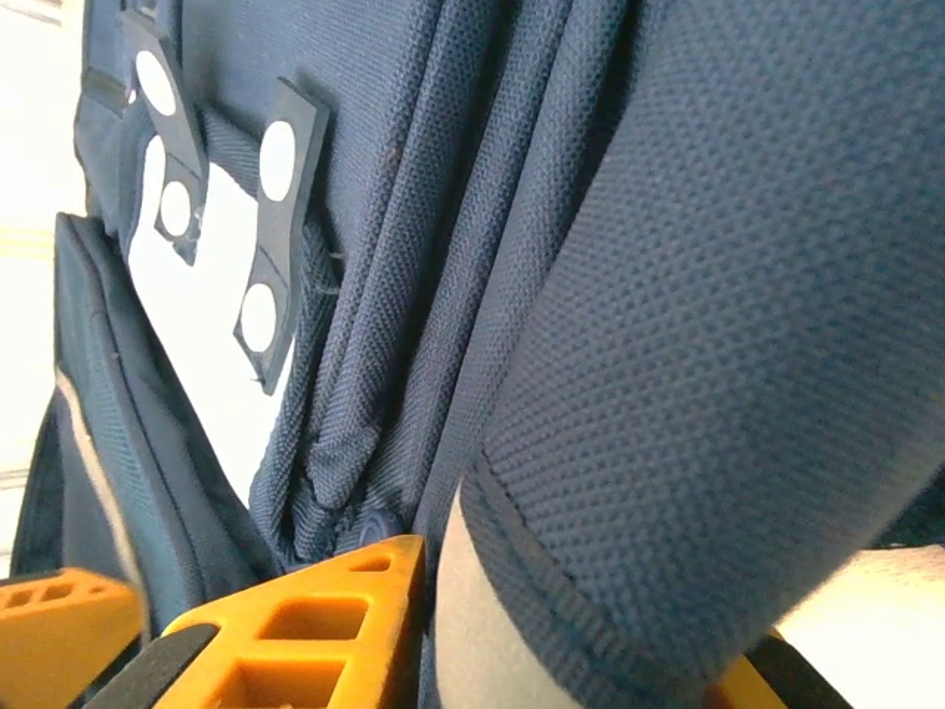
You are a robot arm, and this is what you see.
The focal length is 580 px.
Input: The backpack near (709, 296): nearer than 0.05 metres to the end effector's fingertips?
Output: no
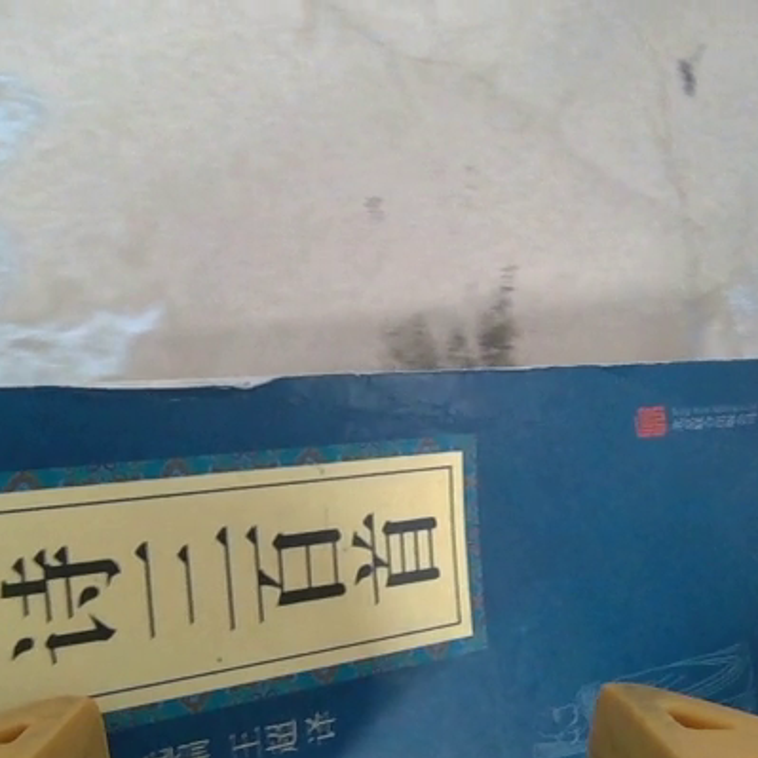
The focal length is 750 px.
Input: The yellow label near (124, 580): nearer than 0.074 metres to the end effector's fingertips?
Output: yes
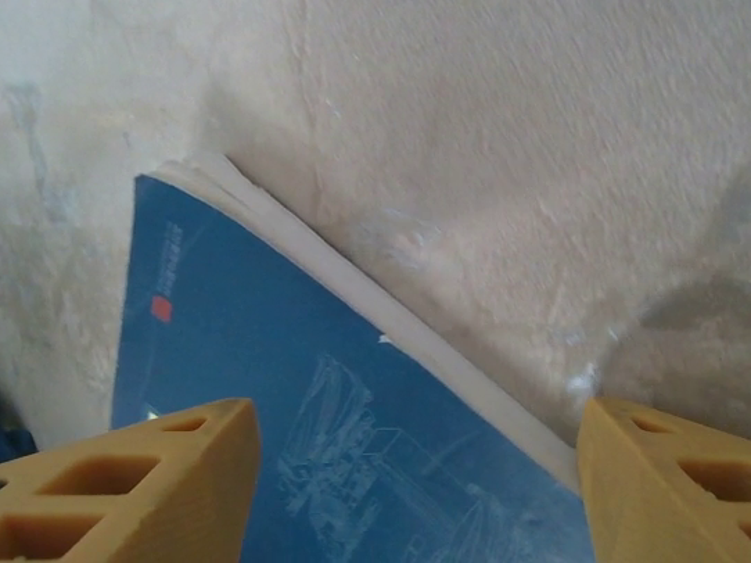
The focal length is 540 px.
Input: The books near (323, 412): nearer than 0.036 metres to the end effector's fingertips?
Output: no
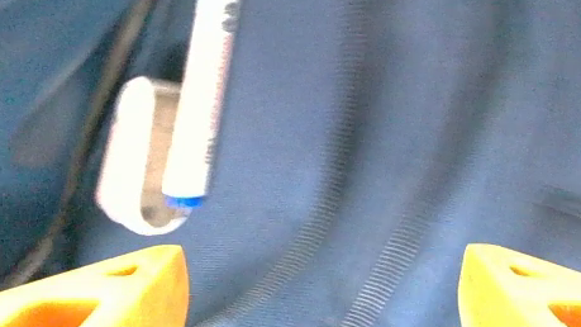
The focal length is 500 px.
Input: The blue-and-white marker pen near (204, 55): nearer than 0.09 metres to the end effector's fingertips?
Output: no
